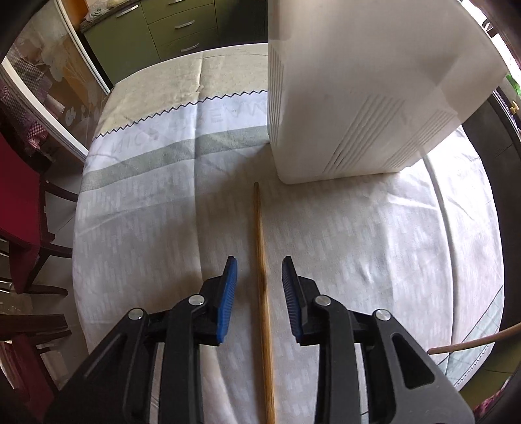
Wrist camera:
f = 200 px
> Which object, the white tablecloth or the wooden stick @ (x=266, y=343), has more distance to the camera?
white tablecloth
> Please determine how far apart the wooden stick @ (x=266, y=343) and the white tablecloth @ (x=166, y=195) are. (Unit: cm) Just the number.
13.9
